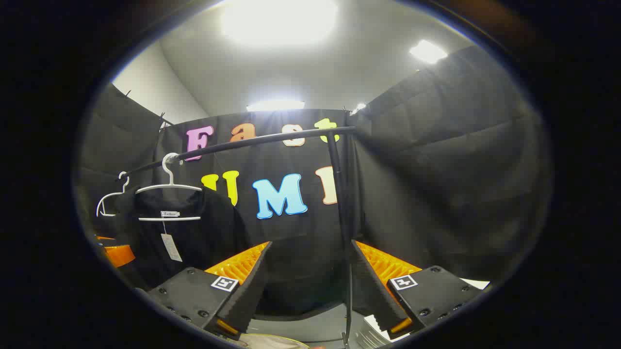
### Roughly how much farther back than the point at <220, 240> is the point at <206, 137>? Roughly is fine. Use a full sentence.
The distance from the camera to the point at <206, 137> exceeds that to the point at <220, 240> by 779 mm.

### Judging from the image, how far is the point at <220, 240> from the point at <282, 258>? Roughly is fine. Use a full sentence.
The point at <220, 240> and the point at <282, 258> are 689 mm apart.

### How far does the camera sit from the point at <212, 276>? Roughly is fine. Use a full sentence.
The range from the camera to the point at <212, 276> is 65 mm.

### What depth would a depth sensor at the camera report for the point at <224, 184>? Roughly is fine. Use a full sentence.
In this image, the depth of the point at <224, 184> is roughly 999 mm.

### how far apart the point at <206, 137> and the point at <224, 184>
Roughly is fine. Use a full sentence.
The distance from the point at <206, 137> to the point at <224, 184> is 558 mm.

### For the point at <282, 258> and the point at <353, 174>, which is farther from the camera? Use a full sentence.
Of the point at <282, 258> and the point at <353, 174>, the camera is farther from the point at <353, 174>.

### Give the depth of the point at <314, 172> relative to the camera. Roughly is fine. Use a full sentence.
The distance between the lens and the point at <314, 172> is 1127 mm.

